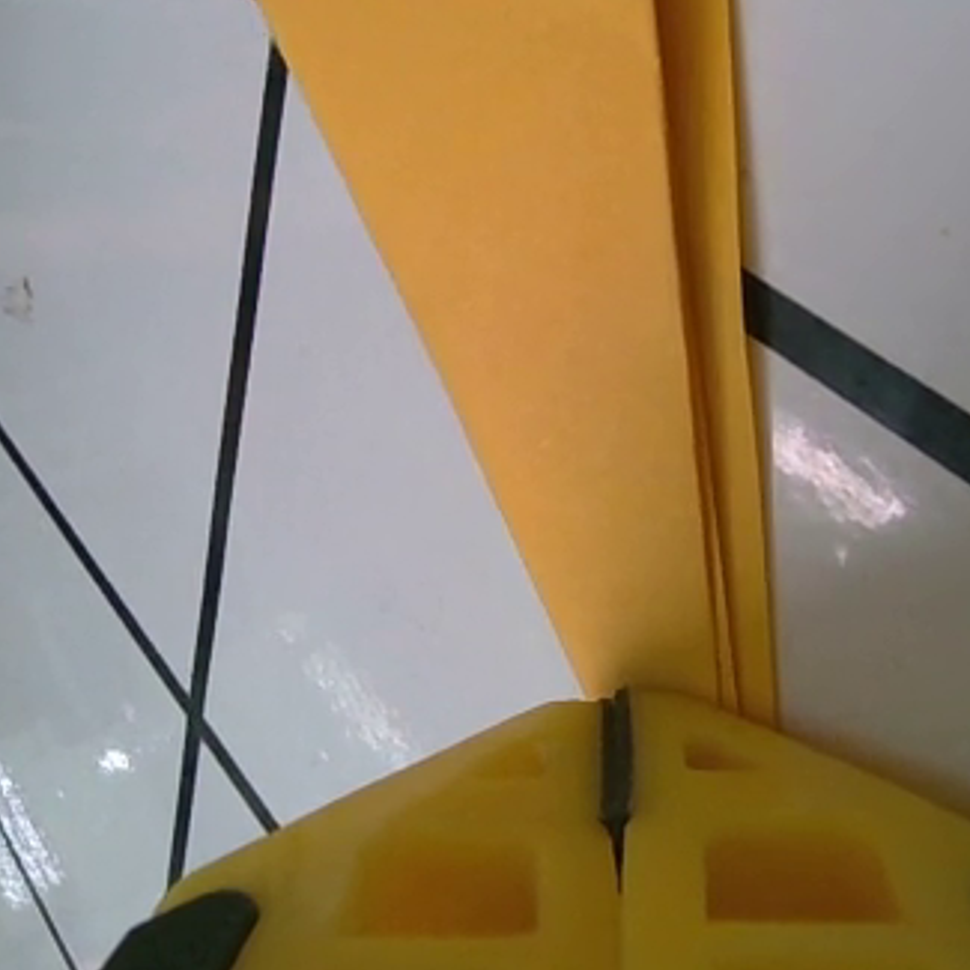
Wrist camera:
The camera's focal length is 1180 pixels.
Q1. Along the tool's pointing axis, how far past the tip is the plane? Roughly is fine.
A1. Around 0.02m to go.

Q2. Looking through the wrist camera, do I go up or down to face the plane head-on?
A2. Go up to aim at the plane.

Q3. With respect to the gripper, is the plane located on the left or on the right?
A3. Left, that's it.

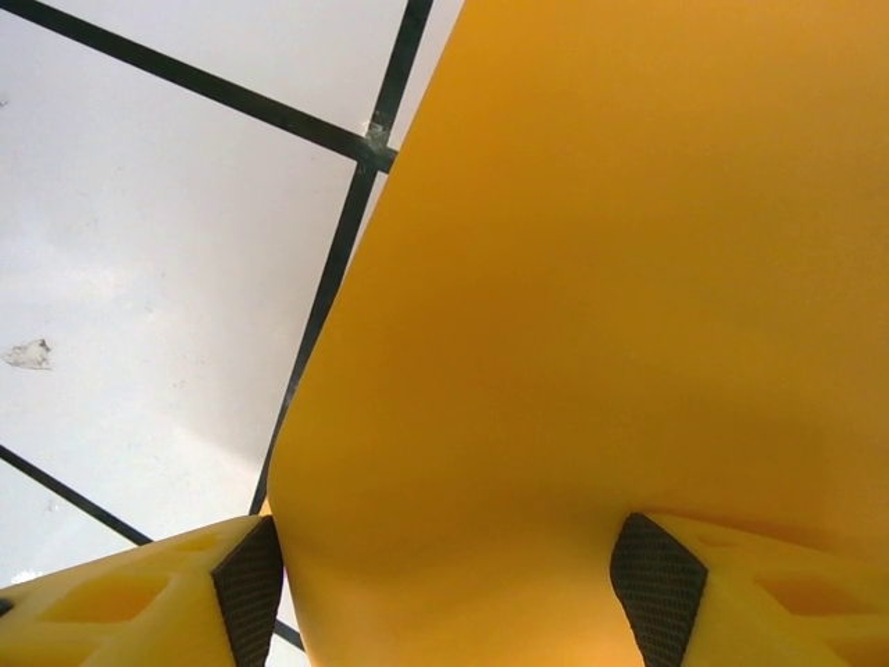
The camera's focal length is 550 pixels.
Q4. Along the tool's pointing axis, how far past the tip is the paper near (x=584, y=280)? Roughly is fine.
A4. Around 0.01m to go.

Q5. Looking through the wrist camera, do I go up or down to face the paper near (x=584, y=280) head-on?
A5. Go up to aim at the paper near (x=584, y=280).

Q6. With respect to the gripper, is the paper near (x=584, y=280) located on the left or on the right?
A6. Right, that's it.

